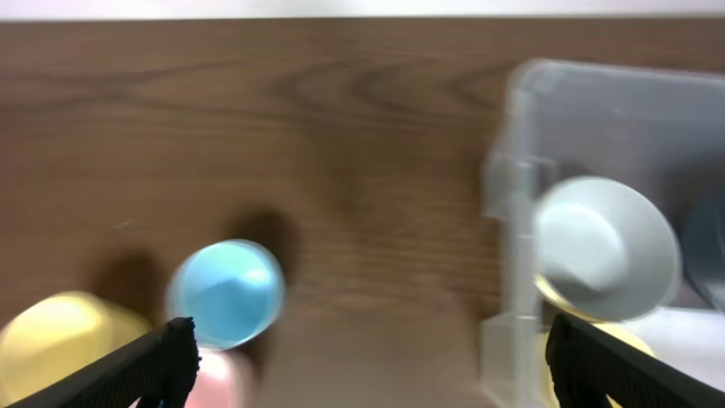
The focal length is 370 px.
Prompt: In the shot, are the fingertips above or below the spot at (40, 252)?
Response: below

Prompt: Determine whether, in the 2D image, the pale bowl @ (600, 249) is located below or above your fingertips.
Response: above

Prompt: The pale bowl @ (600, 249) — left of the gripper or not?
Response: no

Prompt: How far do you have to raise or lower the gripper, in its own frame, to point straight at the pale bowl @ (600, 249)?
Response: down by 0.115 metres

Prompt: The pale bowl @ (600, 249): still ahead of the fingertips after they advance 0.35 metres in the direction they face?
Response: no

